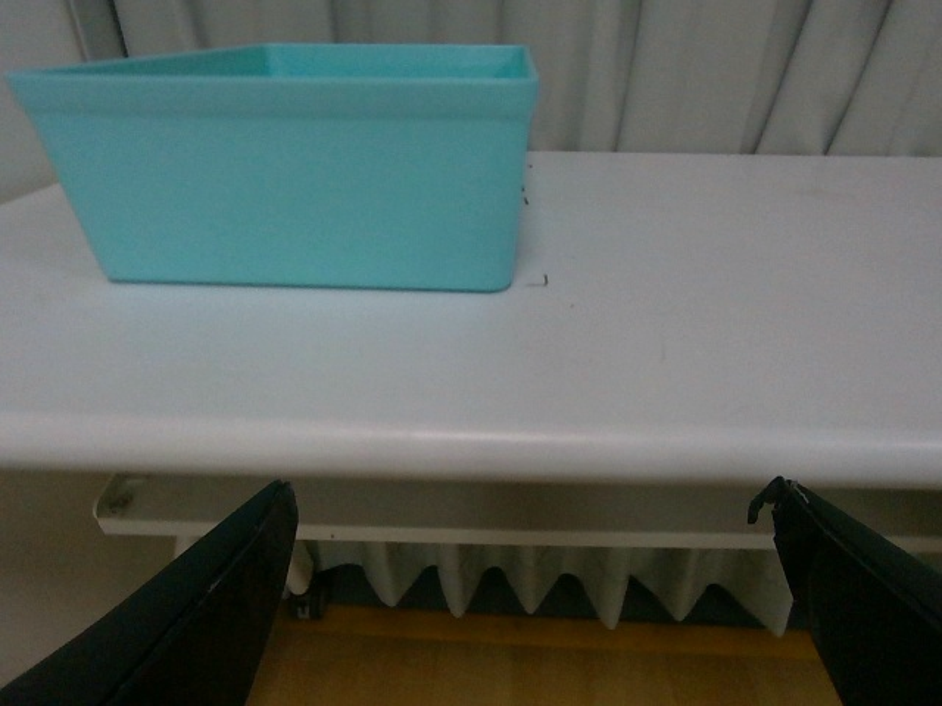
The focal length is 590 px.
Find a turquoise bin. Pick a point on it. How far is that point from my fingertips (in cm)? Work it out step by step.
Where the fingertips would meet: at (522, 485), depth ~ 10.2 cm
Turquoise bin: at (309, 165), depth ~ 30.6 cm
Forward = object depth - fingertip depth = 30.6 - 10.2 = 20.4 cm
Right of the fingertips ~ -9.3 cm
Down from the fingertips ~ -12.4 cm
Total distance = sqrt(forward**2 + right**2 + down**2) = sqrt(20.4**2 + (-9.3)**2 + (-12.4)**2) = 25.6 cm
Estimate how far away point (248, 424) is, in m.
0.249
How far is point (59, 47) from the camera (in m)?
0.505
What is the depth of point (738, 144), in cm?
60.6
